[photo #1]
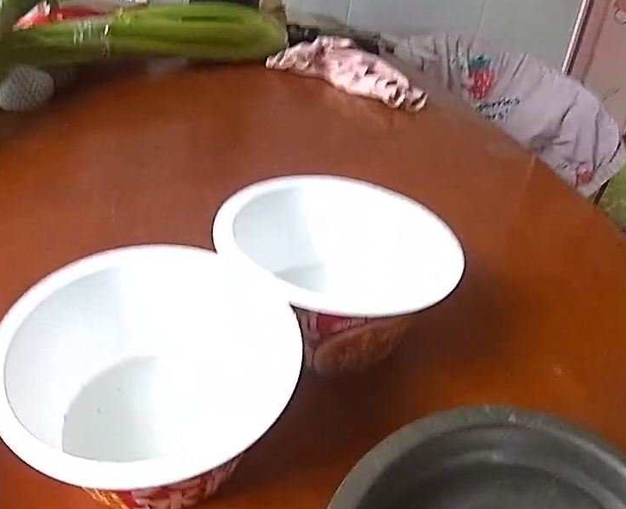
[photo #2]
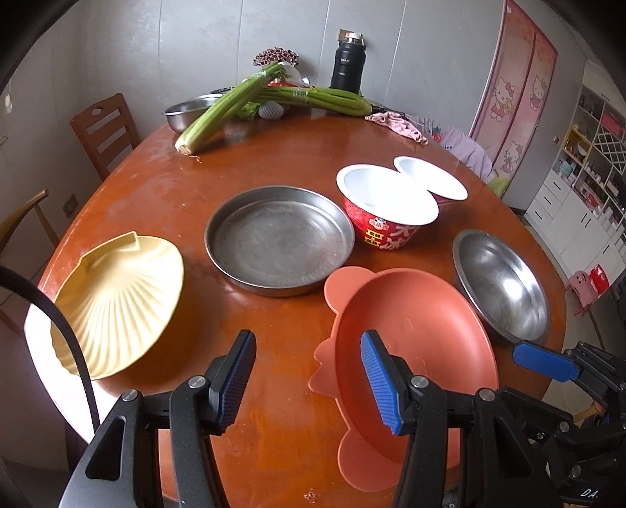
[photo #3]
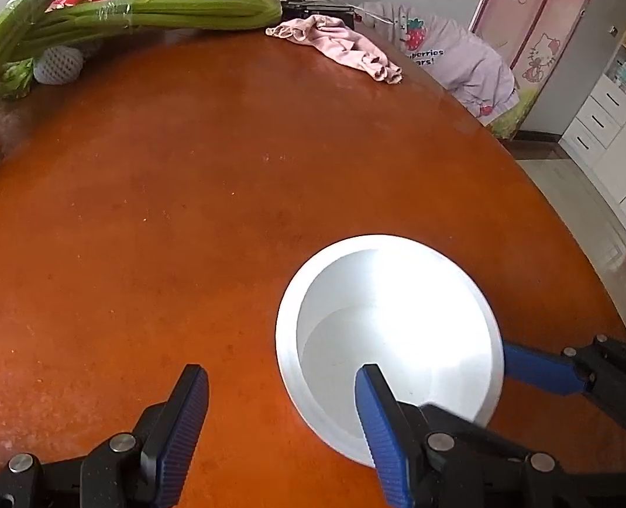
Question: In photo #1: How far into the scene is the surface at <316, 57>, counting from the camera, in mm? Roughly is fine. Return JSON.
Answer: {"estimate_mm": 606}

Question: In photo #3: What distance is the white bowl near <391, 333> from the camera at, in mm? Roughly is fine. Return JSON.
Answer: {"estimate_mm": 202}

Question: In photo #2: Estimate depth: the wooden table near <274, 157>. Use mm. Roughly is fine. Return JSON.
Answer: {"estimate_mm": 362}

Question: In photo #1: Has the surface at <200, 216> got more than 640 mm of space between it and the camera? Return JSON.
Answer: {"estimate": false}

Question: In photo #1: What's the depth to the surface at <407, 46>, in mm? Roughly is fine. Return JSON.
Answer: {"estimate_mm": 1139}

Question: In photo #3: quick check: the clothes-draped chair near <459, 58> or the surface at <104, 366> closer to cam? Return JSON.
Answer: {"estimate": "surface at <104, 366>"}

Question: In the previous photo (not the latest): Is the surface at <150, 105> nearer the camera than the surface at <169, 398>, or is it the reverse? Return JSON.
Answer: {"estimate": "surface at <169, 398>"}

